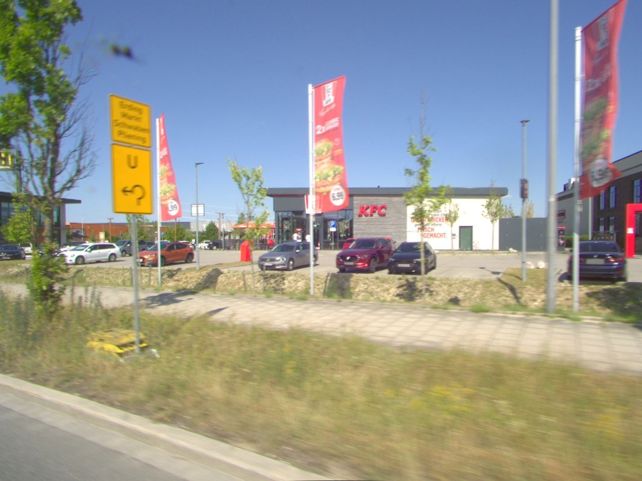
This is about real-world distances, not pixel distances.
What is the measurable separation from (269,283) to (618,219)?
35.7m

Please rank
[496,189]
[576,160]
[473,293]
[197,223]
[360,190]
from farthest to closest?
[360,190]
[496,189]
[197,223]
[473,293]
[576,160]

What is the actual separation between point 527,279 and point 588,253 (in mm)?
2304

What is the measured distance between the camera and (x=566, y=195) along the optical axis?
50.6 meters

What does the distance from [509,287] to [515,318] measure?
8.05 metres

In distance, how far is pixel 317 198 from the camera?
12962mm

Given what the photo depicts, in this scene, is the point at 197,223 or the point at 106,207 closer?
the point at 106,207

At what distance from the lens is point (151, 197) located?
5751 mm

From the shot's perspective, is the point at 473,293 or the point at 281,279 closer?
the point at 473,293

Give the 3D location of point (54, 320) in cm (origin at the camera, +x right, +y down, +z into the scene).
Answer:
(-416, 120, 630)

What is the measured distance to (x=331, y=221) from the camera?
131 ft

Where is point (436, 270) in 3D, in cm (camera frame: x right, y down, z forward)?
(596, 147, 1999)

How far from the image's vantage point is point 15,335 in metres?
5.51

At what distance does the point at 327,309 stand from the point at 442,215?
32432 mm

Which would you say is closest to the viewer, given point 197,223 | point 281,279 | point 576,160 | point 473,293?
point 576,160

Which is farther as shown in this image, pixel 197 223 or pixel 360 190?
pixel 360 190

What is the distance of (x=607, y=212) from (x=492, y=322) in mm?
41609

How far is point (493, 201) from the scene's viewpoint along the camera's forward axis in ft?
107

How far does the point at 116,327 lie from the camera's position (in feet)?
22.5

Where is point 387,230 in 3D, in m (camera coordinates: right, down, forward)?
(6.73, -0.99, 39.64)

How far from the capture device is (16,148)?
6322 mm

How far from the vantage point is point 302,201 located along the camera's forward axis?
4218 centimetres

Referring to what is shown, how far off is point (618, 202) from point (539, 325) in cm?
3933
